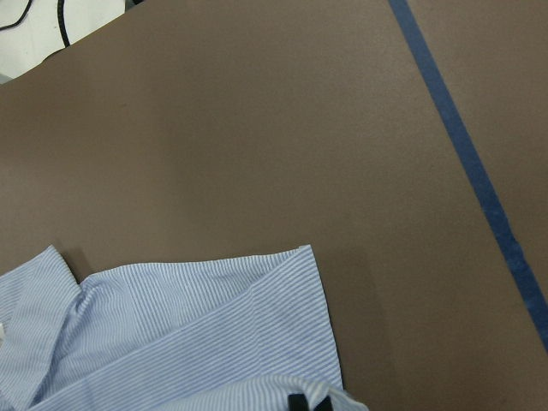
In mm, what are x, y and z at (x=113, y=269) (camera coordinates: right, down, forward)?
(-118, 47, 289)

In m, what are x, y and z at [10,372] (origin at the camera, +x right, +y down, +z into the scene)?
(-0.204, 0.130, 0.304)

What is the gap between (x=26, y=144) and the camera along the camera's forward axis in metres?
0.344

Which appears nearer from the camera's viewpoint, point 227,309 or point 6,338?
point 227,309

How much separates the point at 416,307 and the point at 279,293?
81 mm

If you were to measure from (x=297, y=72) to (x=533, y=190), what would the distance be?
0.162 meters

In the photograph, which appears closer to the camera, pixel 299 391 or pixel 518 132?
pixel 299 391

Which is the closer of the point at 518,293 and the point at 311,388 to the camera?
the point at 311,388

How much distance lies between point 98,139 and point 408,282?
258 mm

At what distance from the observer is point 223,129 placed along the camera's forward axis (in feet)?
0.936

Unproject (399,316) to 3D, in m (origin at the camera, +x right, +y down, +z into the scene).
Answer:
(0.072, 0.065, 0.228)

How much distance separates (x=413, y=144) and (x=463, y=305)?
0.320 ft

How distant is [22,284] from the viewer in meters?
0.315

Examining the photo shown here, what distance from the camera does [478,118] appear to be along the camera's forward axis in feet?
0.767

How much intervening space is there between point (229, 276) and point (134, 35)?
0.709ft

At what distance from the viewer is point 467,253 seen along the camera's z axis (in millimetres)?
224

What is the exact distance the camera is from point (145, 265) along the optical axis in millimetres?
283

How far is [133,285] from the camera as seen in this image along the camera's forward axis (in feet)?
0.923

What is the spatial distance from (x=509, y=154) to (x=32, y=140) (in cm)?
36.5

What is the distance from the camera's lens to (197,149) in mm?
289

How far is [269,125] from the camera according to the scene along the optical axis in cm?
27.4

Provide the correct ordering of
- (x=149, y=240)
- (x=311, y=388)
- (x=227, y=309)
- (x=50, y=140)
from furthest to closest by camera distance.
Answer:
(x=50, y=140) > (x=149, y=240) > (x=227, y=309) > (x=311, y=388)

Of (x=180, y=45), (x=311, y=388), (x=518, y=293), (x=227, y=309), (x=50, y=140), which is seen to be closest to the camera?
(x=311, y=388)
